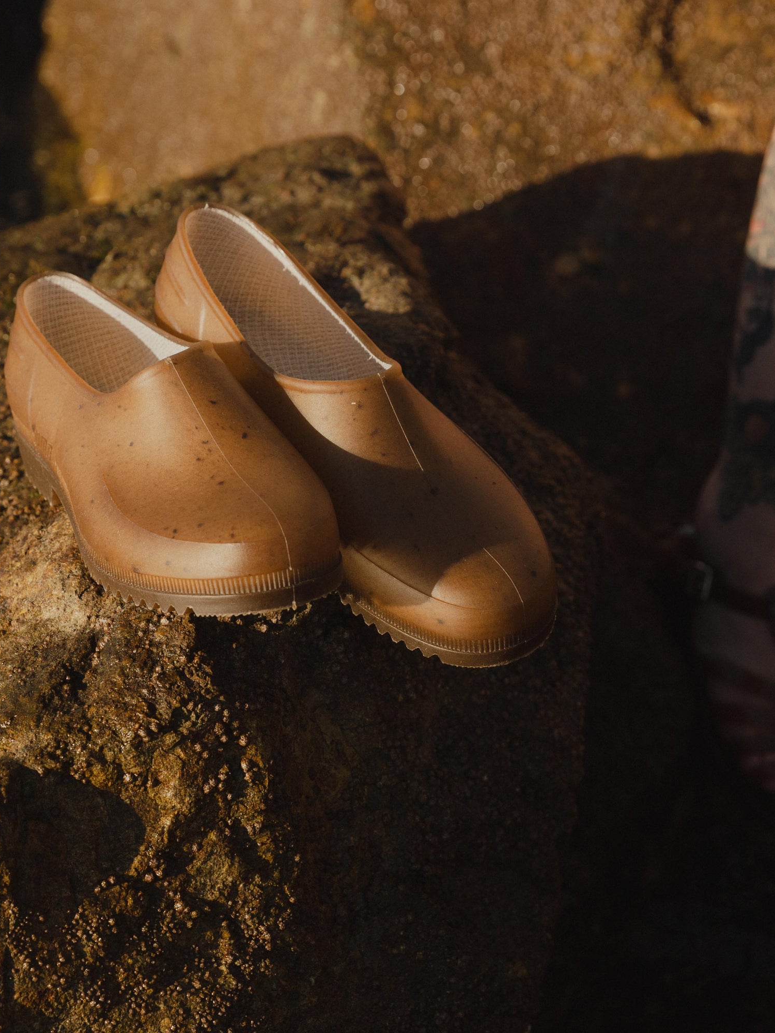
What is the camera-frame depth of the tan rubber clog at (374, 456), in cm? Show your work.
Edge pixels: (163, 260), (539, 645)
Real span parallel to the image plane ≈ 27.0 cm
Span in the image = √((539 − 163)² + (645 − 260)²) = 538 px
Focal length ≈ 1990 px
Distance = focal length × real span / span in the image = 1990 × 27.0 / 538 = 99.9 cm
